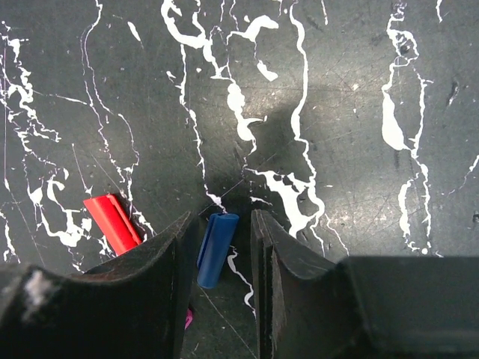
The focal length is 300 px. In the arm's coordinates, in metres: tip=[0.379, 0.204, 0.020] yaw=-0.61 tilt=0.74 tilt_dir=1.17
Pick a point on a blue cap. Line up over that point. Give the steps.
Blue cap: at (221, 224)
Going straight down, the gripper lands at: (224, 215)
Offset right in the image ≈ 0.000 m
Offset up in the image ≈ -0.005 m
Image right, in the arm's axes = (cos(yaw), sin(yaw)) = (cos(-0.61), sin(-0.61)) = (0.820, -0.573)
Image up, in the arm's axes = (-sin(yaw), cos(yaw)) = (0.573, 0.820)
Move = offset right × image right + offset up × image up = 0.000 × (0.820, -0.573) + (-0.005) × (0.573, 0.820) = (-0.003, -0.004) m
New position = tip + move = (0.379, 0.204) + (-0.003, -0.004) = (0.376, 0.200) m
Distance to move = √((-0.003)² + (-0.004)²) = 0.005 m
Lined up to begin with (within 0.02 m)? 0.005 < 0.02, so yes
